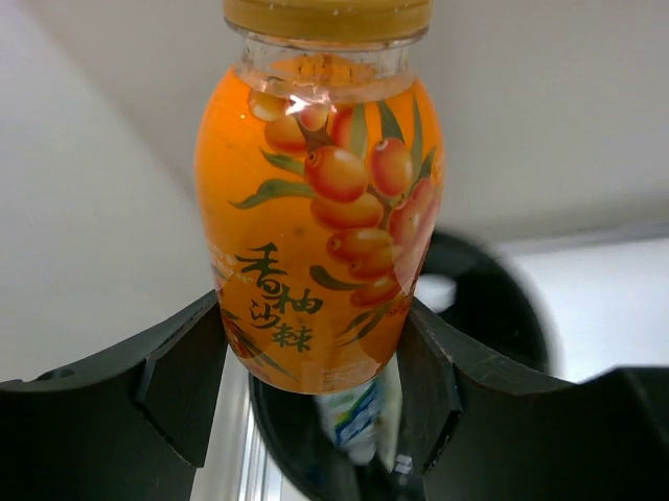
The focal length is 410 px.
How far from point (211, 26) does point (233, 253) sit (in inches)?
14.04

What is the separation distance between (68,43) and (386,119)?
0.437 meters

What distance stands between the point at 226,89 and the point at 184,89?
0.397 meters

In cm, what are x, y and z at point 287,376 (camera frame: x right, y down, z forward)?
(-1.1, 3.6, 12.1)

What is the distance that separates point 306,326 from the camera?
0.104 m

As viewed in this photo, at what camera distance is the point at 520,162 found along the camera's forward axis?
0.503m

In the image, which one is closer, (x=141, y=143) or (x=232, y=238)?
(x=232, y=238)

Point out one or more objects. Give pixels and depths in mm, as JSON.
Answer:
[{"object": "stubby orange-filled plastic bottle", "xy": [319, 198], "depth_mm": 81}]

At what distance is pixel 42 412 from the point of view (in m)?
0.054

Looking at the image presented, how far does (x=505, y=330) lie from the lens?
0.352 metres

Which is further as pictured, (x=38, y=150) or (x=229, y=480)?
(x=229, y=480)

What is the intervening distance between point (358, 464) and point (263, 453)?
0.213 m

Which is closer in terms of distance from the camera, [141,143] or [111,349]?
[111,349]

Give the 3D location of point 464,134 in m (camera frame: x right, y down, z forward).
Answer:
(0.159, -0.138, 0.469)

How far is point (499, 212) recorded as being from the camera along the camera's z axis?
1.929ft

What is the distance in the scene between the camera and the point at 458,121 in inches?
17.84

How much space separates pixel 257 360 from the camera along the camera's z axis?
0.121m

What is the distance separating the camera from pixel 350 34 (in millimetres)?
70
